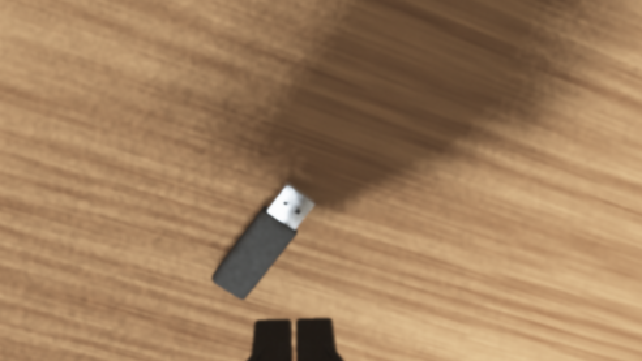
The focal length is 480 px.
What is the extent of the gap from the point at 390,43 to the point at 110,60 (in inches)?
3.58

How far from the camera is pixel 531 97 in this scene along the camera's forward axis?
6.51 inches

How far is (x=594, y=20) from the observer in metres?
0.159

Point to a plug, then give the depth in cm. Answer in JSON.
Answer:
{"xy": [262, 241], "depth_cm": 16.5}

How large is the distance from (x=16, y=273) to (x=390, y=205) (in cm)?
13.9

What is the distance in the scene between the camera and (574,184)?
0.176 metres

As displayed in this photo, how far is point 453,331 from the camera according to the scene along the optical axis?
19.1cm

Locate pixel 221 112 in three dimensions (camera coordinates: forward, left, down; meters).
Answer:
(0.160, 0.034, -0.023)

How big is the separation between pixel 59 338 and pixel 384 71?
0.516 ft

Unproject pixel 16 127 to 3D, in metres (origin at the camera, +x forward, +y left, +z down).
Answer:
(0.157, 0.102, -0.018)

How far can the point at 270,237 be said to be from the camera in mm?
164

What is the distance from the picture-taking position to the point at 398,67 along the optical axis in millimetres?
160

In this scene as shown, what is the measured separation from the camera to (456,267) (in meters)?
0.183

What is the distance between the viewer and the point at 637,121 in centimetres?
17.0
